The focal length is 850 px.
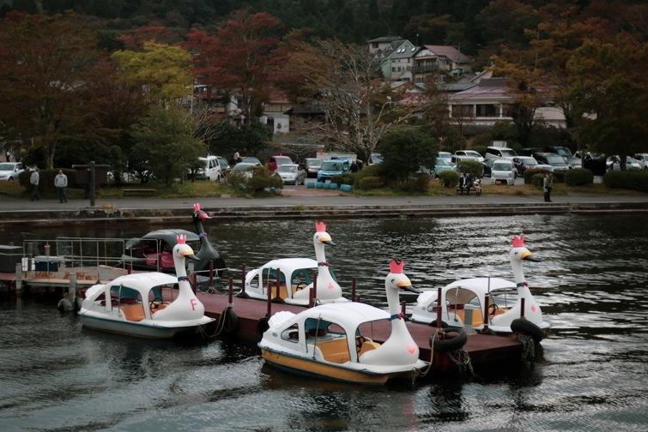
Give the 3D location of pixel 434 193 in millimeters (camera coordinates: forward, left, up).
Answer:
(52404, -6792, 1394)

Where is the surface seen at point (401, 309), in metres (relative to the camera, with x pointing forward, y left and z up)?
(19.19, -1.74, -2.10)

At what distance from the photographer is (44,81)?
45920mm

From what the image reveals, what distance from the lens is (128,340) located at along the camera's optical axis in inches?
834

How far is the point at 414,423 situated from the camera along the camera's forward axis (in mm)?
15489

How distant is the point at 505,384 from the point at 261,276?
814cm

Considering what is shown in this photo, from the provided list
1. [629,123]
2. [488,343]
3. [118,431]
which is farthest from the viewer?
[629,123]

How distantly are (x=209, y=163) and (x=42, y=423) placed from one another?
41137mm

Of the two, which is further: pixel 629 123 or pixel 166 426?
pixel 629 123

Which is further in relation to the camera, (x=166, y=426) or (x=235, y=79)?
(x=235, y=79)

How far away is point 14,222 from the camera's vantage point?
3871 cm

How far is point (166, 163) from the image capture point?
47.8 meters

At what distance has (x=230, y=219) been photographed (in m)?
42.4

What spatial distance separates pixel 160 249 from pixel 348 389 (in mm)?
12032

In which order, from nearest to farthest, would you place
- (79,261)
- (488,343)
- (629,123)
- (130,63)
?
(488,343)
(79,261)
(629,123)
(130,63)

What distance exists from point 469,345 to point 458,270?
11.3m

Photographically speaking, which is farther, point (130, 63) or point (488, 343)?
point (130, 63)

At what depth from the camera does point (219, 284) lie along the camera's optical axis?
87.8 feet

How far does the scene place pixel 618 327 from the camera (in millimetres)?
22695

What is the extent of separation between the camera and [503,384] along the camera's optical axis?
1779 cm

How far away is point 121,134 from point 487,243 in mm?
23664

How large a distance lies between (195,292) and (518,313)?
9001mm

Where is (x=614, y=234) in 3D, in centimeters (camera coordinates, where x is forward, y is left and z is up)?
(4057, -1375, -88)
